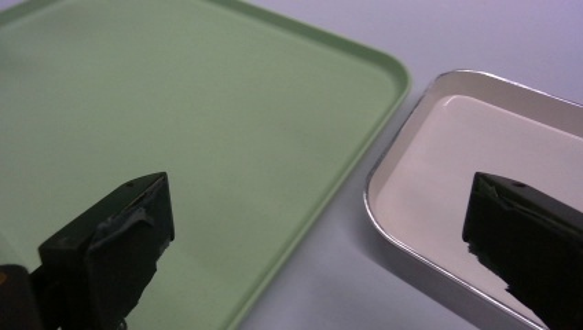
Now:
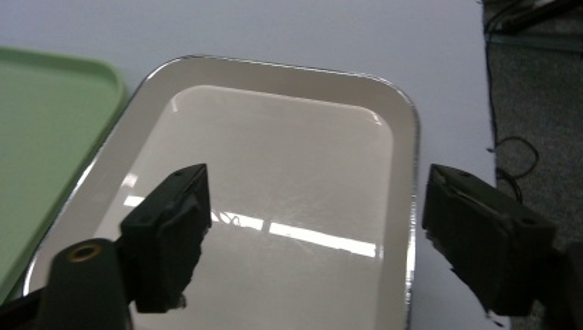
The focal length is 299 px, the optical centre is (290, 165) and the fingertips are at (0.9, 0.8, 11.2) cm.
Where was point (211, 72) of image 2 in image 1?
[477, 86]
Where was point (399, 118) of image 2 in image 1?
out of view
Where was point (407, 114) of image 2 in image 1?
out of view
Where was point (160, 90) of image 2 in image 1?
[435, 93]
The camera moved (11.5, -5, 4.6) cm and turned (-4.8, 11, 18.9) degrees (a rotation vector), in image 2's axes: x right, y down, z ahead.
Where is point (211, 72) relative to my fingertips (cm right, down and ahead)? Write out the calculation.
Match in image 1: (477, 86)
Lens distortion: small
With the camera's turn undone = (477, 86) rotated by (4.8, -11, -18.9) degrees = (374, 22)
Shift in x = 374 - 211 = 163 px
Pixels from centre = 374 - 290 = 84 px
Depth = (focal length * move right - pixels from centre * move ahead) / shift = (299 * 11.5 - 84 * 4.6) / 163 = (3438.5 - 386.4) / 163 = 3052.1 / 163 = 18.7 cm
Right of the camera = (x - centre x) * depth / focal length = (211 - 290) * 18.7 / 299 = -4.9 cm
Down from the camera = (y - centre y) * depth / focal length = (72 - 165) * 18.7 / 299 = -5.8 cm
Offset = (right, down, depth) - fingertips = (-4.9, -5.8, 18.7) - (0.9, 0.8, 11.2) = (-5.8, -6.6, 7.5) cm
Would closing now pinch that exact spot? no
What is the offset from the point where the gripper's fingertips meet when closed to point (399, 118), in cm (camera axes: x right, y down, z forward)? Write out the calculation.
Match in image 1: out of view, so can't triangulate
Estimated depth: about 15.9 cm
Right of the camera = (x - centre x) * depth / focal length = (399 - 290) * 15.9 / 299 = 5.8 cm
Down from the camera = (y - centre y) * depth / focal length = (118 - 165) * 15.9 / 299 = -2.5 cm
Offset = (right, down, depth) - fingertips = (5.8, -2.5, 15.9) - (0.9, 0.8, 11.2) = (4.9, -3.3, 4.7) cm
Would closing now pinch that exact spot? no
